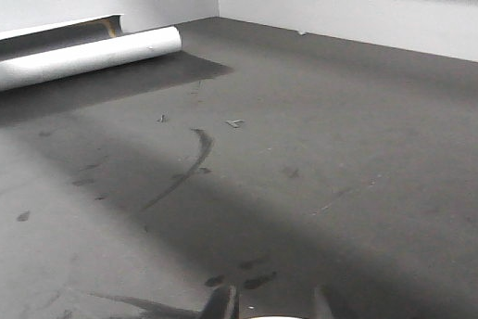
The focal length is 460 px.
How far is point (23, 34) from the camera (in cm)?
73.1
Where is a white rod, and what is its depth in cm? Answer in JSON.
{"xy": [36, 69], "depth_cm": 60.3}
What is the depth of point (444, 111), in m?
0.510
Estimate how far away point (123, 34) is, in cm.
85.7
